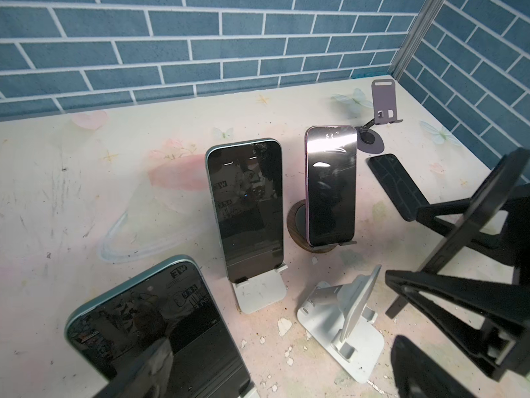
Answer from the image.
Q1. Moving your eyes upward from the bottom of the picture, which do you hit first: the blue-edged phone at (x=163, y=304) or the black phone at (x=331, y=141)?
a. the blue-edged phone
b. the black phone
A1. a

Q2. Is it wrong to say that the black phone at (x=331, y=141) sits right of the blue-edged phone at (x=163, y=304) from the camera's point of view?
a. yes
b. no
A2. b

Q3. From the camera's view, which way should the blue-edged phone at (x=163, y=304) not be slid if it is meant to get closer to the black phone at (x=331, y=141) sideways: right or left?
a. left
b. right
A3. a

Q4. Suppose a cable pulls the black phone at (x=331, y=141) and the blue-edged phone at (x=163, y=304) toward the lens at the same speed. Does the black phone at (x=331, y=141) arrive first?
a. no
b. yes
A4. a

